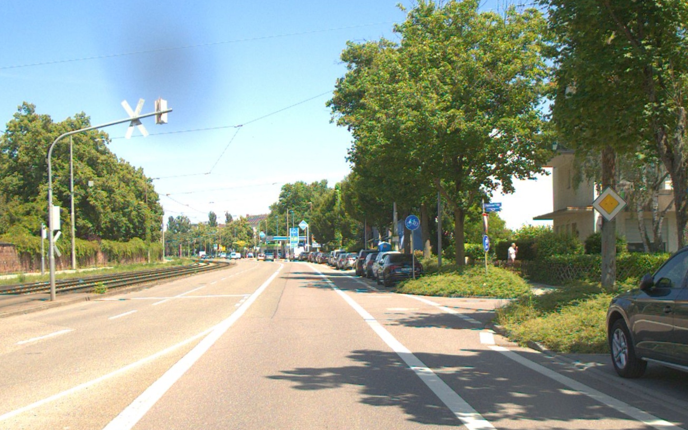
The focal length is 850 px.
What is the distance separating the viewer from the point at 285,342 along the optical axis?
1472 cm

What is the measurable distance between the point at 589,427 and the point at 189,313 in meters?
15.7

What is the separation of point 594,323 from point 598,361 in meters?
2.28

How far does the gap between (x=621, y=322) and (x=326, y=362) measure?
4.02 metres

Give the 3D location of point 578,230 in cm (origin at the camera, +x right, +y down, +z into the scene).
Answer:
(1167, 74, 4274)

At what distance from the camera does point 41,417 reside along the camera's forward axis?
8033 mm

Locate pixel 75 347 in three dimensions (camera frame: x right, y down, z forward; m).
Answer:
(-4.58, 2.15, 14.35)

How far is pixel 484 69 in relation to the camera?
35279mm

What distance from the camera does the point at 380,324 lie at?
61.7 ft

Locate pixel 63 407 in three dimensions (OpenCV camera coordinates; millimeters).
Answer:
(-2851, 1865, 8551)

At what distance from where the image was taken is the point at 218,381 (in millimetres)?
10030

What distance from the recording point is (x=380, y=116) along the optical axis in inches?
1304

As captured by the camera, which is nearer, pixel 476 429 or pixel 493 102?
pixel 476 429

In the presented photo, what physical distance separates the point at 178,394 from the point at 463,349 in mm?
6347

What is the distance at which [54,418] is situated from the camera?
7.94 meters

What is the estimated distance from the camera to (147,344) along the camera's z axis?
14507 millimetres

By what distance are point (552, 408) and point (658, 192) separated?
103 ft

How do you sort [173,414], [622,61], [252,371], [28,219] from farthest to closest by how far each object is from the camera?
[28,219] > [622,61] > [252,371] > [173,414]

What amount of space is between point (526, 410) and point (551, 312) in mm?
9577

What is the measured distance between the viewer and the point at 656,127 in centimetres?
1672

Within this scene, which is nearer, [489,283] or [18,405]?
[18,405]

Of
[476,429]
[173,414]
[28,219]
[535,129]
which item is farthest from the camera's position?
[28,219]

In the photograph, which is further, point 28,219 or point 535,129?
point 28,219
